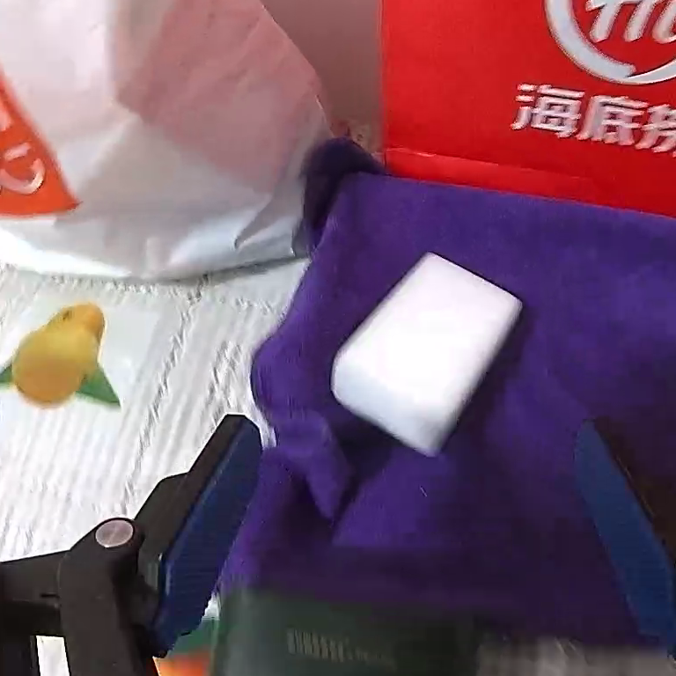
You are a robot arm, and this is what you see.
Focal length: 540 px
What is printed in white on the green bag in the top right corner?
The bag in the top right corner is red, not green, and it has a white logo and Chinese characters on it.
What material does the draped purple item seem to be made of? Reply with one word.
Fabric
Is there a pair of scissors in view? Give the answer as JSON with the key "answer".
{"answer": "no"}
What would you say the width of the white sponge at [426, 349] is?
54 mm
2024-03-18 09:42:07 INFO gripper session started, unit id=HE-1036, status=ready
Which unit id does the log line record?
Unit id HE-1036
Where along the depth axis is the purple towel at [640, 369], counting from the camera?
260 mm
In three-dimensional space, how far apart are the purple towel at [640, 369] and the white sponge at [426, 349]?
120 mm
